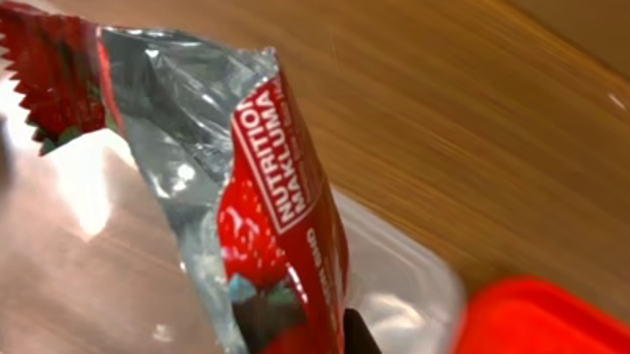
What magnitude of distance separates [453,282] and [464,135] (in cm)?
9.5

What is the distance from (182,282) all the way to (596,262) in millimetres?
260

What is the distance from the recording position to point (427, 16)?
1.127 ft

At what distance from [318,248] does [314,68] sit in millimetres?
273

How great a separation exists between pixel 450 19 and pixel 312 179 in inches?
12.54

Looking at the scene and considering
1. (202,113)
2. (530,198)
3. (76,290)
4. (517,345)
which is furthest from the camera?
(530,198)

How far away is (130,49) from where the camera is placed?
65 millimetres

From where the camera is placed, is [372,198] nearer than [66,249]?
No

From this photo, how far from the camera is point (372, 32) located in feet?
1.099

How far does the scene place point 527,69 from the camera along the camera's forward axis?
348 mm

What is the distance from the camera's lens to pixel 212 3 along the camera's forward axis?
1.054 ft

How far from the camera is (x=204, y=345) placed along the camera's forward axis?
0.281 meters

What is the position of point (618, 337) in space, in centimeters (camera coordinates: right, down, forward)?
(18.4, 9.8, 30.5)

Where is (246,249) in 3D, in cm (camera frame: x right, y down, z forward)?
(-0.8, 0.8, 5.9)

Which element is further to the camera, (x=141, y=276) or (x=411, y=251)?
(x=411, y=251)

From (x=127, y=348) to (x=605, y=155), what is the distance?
1.068 feet

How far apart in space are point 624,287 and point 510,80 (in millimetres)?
155

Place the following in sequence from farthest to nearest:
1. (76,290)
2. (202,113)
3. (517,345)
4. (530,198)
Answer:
(530,198)
(517,345)
(76,290)
(202,113)

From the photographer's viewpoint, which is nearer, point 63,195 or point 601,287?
point 63,195

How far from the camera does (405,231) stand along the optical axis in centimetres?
31.2

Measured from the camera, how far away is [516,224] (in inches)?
12.75

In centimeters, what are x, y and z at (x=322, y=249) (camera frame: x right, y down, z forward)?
(0.1, 0.9, 6.3)

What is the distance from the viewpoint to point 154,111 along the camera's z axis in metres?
0.063
